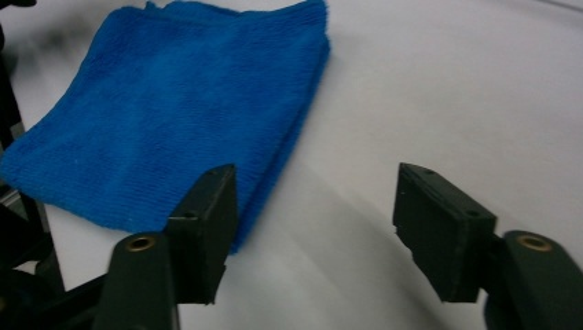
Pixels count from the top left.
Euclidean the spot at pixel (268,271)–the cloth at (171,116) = 10.2 centimeters
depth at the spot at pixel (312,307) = 11.4 centimeters
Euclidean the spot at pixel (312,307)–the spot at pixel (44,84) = 26.7 centimeters
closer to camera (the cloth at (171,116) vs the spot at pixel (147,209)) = the spot at pixel (147,209)
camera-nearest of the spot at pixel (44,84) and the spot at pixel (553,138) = the spot at pixel (553,138)
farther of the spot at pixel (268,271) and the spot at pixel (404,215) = the spot at pixel (268,271)
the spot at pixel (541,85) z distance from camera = 14.5 centimeters
